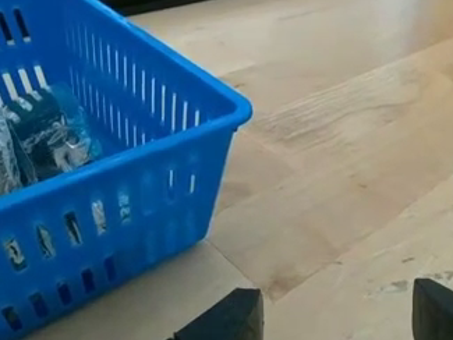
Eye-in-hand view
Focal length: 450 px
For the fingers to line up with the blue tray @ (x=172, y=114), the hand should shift 2.1 inches to the left.
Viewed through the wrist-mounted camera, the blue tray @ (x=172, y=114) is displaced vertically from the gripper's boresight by 1.4 inches up.
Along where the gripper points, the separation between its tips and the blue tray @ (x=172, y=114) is 2.8 inches.
